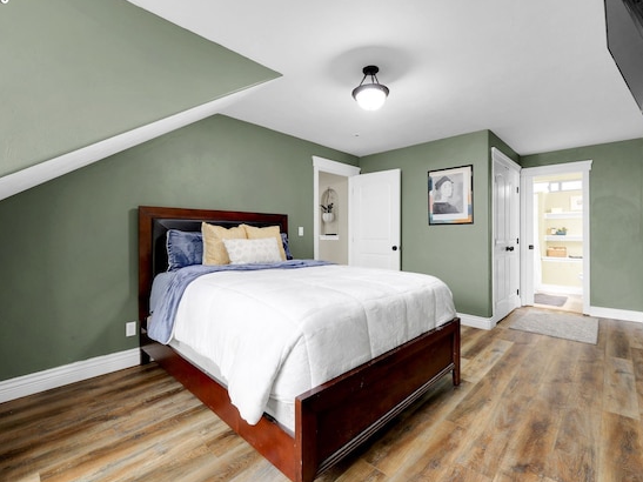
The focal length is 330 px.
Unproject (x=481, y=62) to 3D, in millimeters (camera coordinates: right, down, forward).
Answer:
(1164, -1294, 2349)

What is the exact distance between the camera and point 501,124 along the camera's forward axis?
3604 millimetres

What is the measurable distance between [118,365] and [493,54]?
374 cm

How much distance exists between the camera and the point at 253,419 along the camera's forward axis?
143 cm

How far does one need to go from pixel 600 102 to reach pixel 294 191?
3.24 meters

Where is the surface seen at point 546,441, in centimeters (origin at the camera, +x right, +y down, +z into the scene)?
(124, 110, 178)

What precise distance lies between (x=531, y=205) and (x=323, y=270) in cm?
399

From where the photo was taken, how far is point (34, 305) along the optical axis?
2423mm

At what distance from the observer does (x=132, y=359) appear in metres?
2.88

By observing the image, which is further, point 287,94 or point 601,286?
point 601,286

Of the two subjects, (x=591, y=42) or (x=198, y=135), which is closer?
(x=591, y=42)

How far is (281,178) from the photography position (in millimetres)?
4031

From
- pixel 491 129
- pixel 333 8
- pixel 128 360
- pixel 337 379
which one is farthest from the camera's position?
pixel 491 129

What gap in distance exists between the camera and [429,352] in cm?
216

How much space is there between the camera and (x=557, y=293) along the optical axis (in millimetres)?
6198

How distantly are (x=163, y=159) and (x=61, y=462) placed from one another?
2288mm

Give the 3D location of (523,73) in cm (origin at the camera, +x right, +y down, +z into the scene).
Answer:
(156, -129, 248)

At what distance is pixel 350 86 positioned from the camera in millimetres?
2767

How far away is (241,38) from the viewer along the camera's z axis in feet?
6.96

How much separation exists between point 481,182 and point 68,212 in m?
4.05

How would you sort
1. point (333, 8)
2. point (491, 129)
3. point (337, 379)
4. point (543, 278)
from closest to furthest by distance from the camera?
point (337, 379) < point (333, 8) < point (491, 129) < point (543, 278)

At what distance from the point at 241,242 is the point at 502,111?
2.87 m

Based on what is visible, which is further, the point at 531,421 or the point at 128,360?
the point at 128,360
